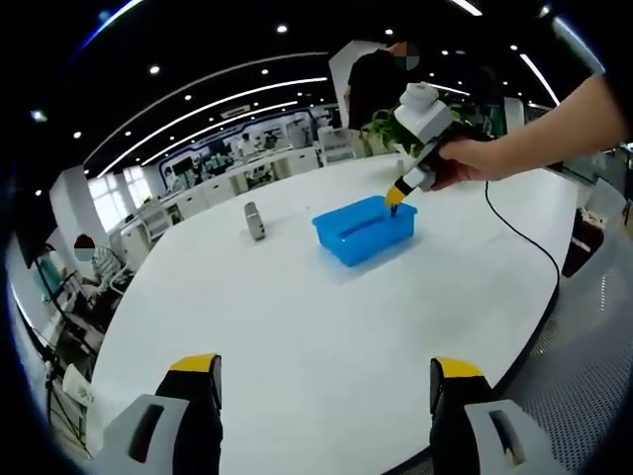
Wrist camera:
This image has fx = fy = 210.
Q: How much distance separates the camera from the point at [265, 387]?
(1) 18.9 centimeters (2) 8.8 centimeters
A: 1
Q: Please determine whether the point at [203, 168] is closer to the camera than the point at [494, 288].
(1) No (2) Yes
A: 1
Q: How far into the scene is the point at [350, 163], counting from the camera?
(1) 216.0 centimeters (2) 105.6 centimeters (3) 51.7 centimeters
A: 2
